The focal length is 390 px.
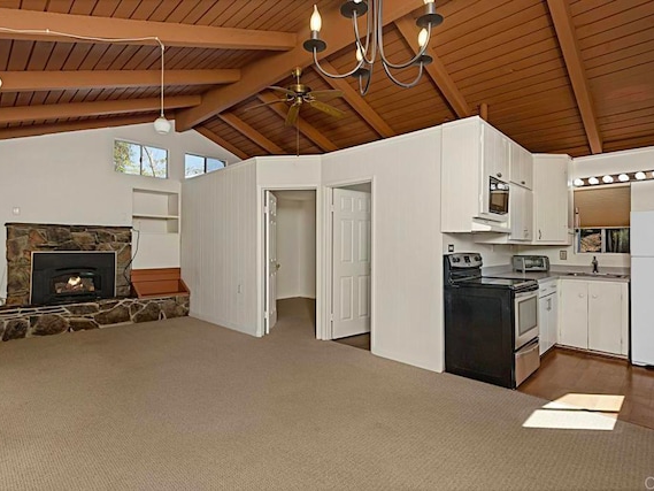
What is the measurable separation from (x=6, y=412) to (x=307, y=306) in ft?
17.3

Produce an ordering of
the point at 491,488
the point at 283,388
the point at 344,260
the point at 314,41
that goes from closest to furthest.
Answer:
the point at 491,488 < the point at 314,41 < the point at 283,388 < the point at 344,260

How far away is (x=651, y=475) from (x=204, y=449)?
2.62 m

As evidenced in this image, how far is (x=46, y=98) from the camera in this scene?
16.8 feet

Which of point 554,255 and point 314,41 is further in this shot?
point 554,255

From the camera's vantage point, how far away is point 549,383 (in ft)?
11.9

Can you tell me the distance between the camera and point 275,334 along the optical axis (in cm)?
555

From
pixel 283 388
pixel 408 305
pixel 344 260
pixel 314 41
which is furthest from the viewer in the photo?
pixel 344 260

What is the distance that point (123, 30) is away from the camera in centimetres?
354

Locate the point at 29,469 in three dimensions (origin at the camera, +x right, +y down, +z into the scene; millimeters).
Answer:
(-1700, 1282, 2279)

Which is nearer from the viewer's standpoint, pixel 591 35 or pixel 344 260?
pixel 591 35

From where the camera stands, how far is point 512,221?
4.38 metres

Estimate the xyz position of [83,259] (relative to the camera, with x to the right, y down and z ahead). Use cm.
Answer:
(-396, 22, 646)

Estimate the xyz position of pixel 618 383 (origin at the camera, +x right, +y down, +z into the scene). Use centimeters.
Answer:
(276, 130, 362)

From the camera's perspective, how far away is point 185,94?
20.8ft

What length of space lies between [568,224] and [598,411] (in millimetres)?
2838

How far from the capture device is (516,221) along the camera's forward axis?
454 centimetres

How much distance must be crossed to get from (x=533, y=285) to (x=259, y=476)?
3184 millimetres

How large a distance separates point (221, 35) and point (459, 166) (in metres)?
2.74

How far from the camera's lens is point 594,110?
14.5 ft

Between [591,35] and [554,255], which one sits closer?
[591,35]

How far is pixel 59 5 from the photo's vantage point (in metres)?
3.18

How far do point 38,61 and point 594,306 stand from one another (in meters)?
6.65
